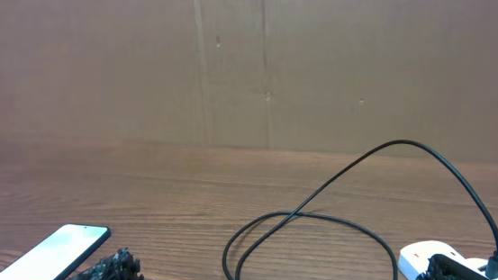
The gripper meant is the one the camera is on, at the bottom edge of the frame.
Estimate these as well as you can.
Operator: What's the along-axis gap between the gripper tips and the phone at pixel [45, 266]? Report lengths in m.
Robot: 0.187 m
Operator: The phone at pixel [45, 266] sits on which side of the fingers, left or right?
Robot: Left
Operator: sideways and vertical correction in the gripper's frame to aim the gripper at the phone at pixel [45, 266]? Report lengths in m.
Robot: Left by 0.286 m and down by 0.185 m
